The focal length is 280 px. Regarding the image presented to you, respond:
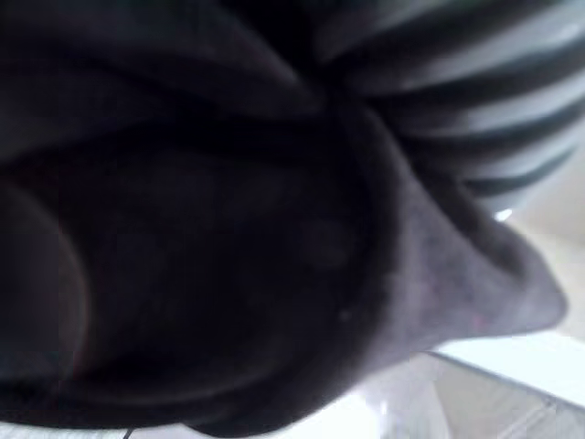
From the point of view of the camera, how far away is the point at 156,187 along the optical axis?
0.070 meters

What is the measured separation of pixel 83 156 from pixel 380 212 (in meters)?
0.071

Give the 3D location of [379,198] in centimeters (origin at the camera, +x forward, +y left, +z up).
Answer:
(6.1, -1.7, 0.6)

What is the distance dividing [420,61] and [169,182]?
0.203 ft

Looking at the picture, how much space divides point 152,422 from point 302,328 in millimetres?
32

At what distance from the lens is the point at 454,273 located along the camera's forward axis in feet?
0.207

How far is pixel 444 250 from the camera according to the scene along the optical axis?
0.064 m

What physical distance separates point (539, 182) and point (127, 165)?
101 millimetres

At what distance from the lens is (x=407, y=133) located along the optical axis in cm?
6.4

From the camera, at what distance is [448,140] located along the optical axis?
0.212 feet

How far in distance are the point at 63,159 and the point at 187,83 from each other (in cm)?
3.4

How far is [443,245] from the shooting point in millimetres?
64

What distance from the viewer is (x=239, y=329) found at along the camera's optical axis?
6.5 centimetres

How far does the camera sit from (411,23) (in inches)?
1.92

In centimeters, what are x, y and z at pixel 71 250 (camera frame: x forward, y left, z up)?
(5.2, 4.3, -0.4)

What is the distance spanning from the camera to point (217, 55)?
0.187ft

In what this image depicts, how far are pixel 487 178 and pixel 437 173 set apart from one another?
13 millimetres

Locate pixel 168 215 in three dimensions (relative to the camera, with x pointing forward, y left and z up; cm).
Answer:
(6.9, 3.3, 0.3)
